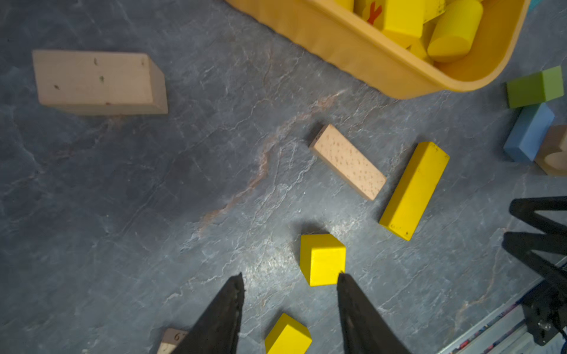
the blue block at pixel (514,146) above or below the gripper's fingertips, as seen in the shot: above
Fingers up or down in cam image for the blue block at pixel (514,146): up
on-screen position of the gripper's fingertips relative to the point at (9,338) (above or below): above
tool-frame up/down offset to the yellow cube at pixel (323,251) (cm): down by 3.5
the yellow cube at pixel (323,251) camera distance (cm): 15.9
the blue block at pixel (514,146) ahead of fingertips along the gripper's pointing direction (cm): 15.0
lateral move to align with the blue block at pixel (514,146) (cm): right by 25.8
